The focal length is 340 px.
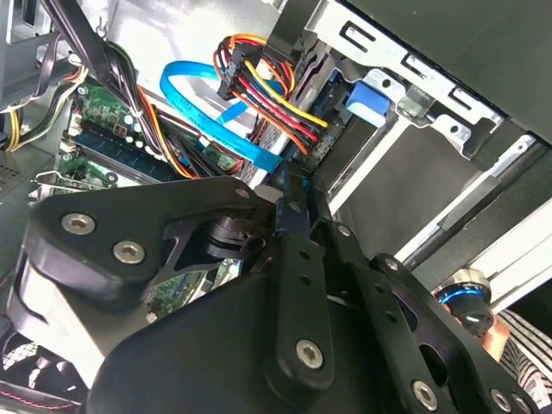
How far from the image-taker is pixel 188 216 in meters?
0.091

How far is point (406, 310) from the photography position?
0.104m

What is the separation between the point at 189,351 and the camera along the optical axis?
0.061 m

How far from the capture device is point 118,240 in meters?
0.072

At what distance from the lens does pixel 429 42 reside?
0.109 metres

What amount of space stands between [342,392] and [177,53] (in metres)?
0.284

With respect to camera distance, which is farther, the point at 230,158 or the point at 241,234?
the point at 230,158

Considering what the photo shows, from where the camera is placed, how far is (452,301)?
0.383m

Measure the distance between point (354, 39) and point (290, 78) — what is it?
0.275 feet

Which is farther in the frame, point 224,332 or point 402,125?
point 402,125

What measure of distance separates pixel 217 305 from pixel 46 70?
217mm

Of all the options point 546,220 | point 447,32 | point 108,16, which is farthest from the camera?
point 546,220

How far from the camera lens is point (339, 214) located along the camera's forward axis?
0.295 m

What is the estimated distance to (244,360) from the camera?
0.210 feet

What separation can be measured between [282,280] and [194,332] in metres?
0.022

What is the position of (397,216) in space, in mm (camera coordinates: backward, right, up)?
(-221, 79, -7)

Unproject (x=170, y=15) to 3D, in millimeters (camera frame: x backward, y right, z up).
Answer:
(-264, -81, 148)

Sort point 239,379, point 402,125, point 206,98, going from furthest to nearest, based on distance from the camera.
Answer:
1. point 206,98
2. point 402,125
3. point 239,379

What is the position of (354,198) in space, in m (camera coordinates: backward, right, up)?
(-0.296, 0.069, 0.006)

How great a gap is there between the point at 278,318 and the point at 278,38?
9.3 cm

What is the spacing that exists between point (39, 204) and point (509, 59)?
140 millimetres

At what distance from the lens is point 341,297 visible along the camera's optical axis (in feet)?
0.326

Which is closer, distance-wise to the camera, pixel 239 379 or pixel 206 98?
pixel 239 379
